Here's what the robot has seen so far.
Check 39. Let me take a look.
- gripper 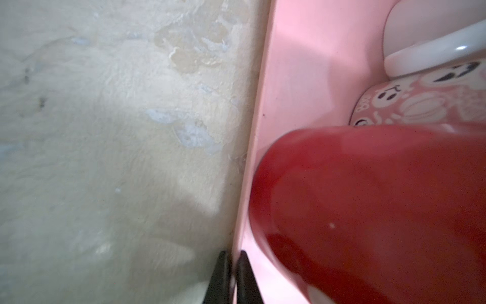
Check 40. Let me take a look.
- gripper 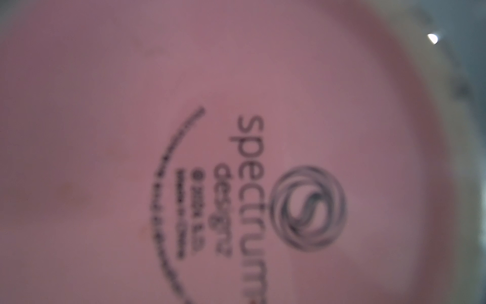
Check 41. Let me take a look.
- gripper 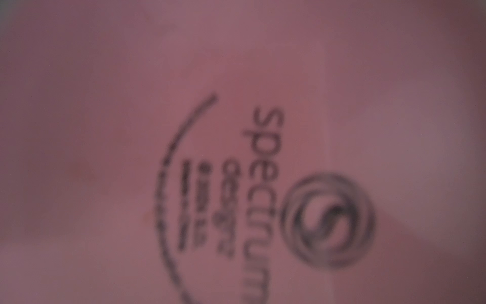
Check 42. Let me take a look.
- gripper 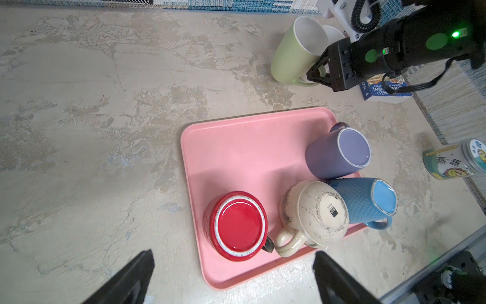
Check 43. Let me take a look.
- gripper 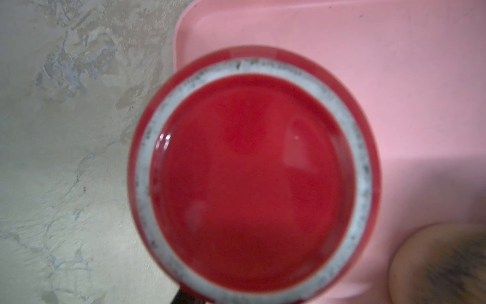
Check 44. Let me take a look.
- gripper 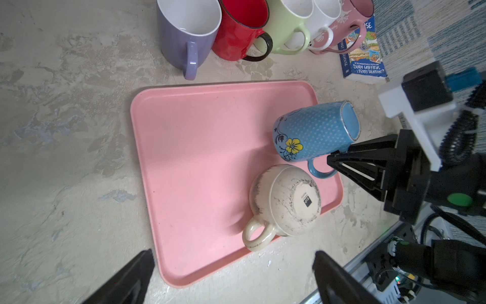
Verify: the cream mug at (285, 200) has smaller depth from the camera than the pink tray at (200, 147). yes
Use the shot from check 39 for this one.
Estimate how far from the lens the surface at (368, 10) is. 13.4 cm
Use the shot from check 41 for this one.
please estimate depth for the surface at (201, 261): 5.0 cm
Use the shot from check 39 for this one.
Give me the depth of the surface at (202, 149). 9.4 cm
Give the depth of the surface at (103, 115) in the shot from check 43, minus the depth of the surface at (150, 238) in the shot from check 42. -12.4 cm
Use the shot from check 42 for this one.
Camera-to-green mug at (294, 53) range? 34.4 cm
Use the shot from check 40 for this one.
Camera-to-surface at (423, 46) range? 4.3 cm
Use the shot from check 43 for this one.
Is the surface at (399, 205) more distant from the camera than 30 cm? no
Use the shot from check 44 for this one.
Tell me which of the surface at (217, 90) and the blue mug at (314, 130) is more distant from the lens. the surface at (217, 90)
